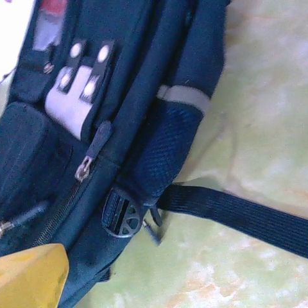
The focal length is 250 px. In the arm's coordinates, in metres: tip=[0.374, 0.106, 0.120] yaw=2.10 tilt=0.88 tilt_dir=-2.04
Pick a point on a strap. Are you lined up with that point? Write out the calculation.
Strap: pixel (252, 218)
Spot straight below the gripper: (269, 236)
Error right in the image ≈ -0.010 m
Error up in the image ≈ 0.013 m
Image right, in the arm's axes = (cos(yaw), sin(yaw)) = (cos(2.10), sin(2.10)) = (-0.505, 0.863)
Image up, in the arm's axes = (-sin(yaw), cos(yaw)) = (-0.863, -0.505)
Move = error right * image right + error up * image up = -0.010 * (-0.505, 0.863) + 0.013 * (-0.863, -0.505) = (-0.006, -0.015) m
New position = tip + move = (0.374, 0.106) + (-0.006, -0.015) = (0.368, 0.091) m
Distance to move = sqrt((-0.006)^2 + (-0.015)^2) = 0.016 m
Lined up (within 0.02 m)? 0.016 < 0.02, so yes
